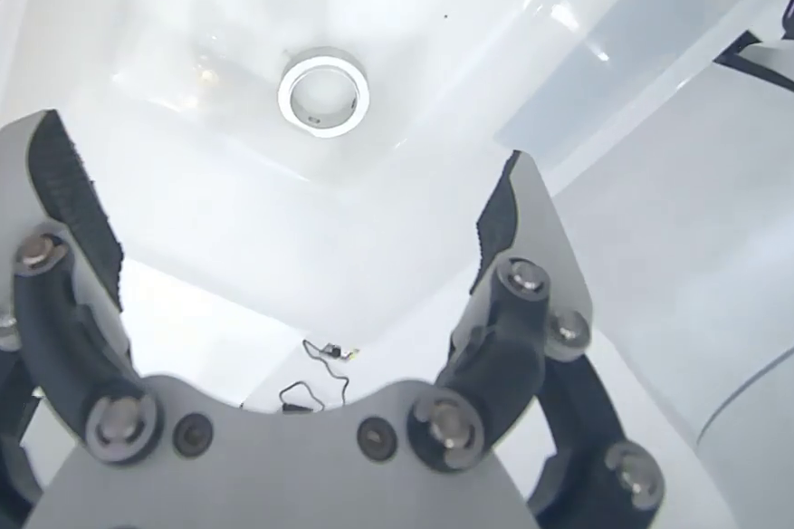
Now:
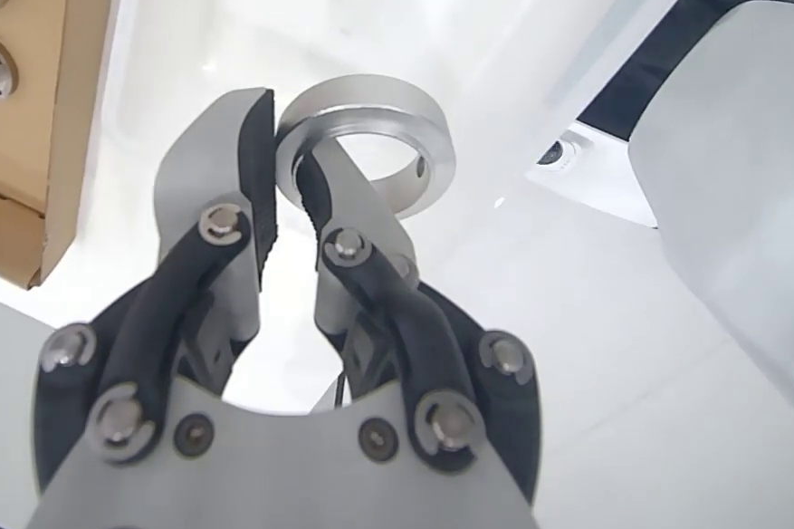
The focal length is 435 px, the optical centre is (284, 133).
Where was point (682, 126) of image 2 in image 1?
[606, 177]
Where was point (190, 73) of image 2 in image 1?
[94, 83]
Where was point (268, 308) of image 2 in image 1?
[174, 336]
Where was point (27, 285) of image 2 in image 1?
out of view
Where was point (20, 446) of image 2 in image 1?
out of view
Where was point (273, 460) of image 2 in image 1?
on the gripper
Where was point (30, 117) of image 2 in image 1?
out of view
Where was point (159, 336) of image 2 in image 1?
on the gripper
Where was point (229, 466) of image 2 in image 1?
on the gripper
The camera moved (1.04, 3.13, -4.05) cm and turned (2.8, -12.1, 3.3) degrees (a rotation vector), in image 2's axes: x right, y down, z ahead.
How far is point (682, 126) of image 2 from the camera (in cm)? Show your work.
Match in image 1: (606, 177)
Lens distortion: too large to triangulate
Depth ≈ 26.1 cm
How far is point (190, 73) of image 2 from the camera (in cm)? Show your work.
Match in image 1: (94, 83)
Lens distortion: small
Corrected for the turn = (94, 83) rotated by (-2.8, 12.1, -3.3) degrees = (194, 115)
Shift in y = 115 - 73 = 42 px
Pixels from centre = 115 - 133 = -18 px
Depth = (focal length * move down - pixels from centre * move ahead) / shift = (435 * 3.13 - (-18) * (-4.05)) / 42 = (1361.55 - 72.9) / 42 = 1288.65 / 42 = 30.7 cm
